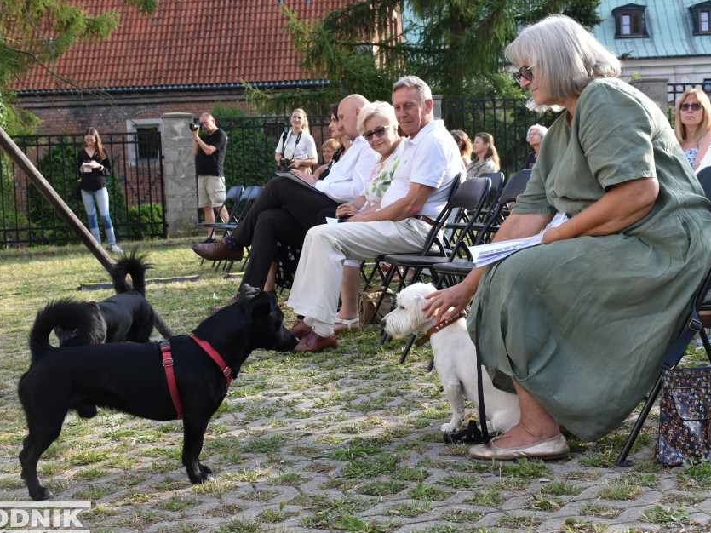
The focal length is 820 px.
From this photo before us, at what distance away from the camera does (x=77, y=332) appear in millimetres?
3524

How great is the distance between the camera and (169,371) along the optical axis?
3.17 metres

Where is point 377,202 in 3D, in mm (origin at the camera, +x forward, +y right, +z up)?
(6119, 165, 481)

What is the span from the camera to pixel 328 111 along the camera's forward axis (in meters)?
19.0

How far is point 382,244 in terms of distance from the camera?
572 cm

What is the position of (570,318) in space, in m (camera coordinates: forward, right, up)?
(3.17, 0.83, -0.20)

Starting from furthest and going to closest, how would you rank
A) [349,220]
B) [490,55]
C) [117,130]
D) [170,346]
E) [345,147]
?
[117,130] > [490,55] > [345,147] > [349,220] > [170,346]

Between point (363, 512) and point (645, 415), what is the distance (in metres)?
1.15

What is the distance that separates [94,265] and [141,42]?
61.4 ft

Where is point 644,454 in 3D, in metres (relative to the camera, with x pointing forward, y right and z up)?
(3.29, 1.16, -0.76)

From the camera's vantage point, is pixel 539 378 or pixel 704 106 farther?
pixel 704 106

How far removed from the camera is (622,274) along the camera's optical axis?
3.10 meters

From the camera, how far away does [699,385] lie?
300cm

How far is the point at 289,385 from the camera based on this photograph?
4.86m

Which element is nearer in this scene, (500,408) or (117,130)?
(500,408)

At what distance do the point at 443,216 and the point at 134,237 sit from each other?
13.0m

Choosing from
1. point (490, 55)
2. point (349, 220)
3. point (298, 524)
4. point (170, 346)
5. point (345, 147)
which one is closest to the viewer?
point (298, 524)

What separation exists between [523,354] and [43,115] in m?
28.3

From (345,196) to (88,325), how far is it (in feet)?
12.0

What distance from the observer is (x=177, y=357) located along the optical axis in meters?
3.23

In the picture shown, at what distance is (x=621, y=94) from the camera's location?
3.15m

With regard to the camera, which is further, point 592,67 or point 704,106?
point 704,106

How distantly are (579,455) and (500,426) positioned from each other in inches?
14.2
